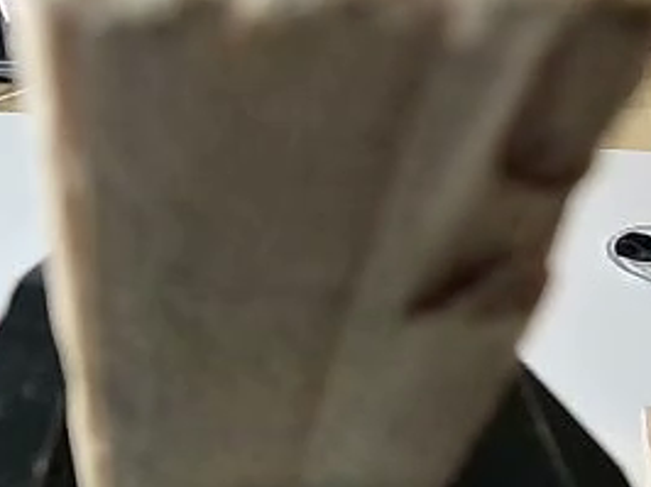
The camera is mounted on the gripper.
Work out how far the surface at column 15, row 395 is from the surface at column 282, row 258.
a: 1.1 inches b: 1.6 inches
a
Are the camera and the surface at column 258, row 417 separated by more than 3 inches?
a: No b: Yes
a
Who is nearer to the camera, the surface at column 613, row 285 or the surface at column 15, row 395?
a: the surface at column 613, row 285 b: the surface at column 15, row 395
b
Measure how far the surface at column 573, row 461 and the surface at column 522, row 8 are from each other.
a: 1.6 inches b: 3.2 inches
a
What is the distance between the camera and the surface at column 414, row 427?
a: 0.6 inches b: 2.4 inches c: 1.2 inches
b
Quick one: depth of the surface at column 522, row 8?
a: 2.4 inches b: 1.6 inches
b
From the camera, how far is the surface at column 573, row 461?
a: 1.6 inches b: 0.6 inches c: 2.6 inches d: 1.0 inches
c
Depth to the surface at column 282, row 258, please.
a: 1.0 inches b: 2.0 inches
b
